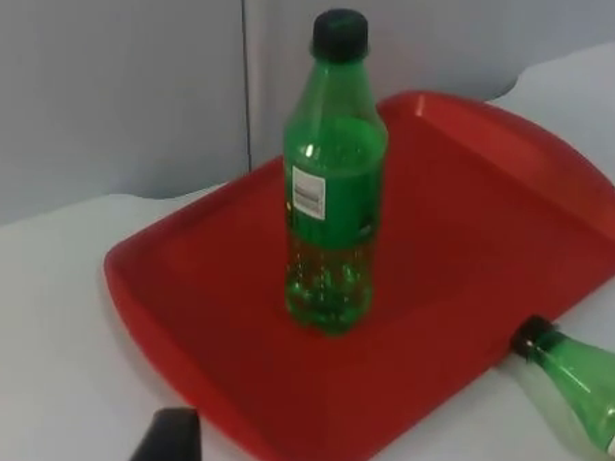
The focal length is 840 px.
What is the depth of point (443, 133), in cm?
75.0
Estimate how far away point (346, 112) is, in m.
0.472
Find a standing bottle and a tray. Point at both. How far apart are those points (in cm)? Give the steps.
Standing bottle: pixel (334, 186), depth ≈ 48.9 cm
Tray: pixel (465, 207), depth ≈ 68.5 cm
Difference in the image plane ≈ 13.2 cm
Depth difference = 68.5 − 48.9 = 19.6 cm
Straight-line distance = √(difference in the image plane² + depth difference²) = √(13.2² + 19.6²) = 23.6 cm
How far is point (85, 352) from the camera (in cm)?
60.5
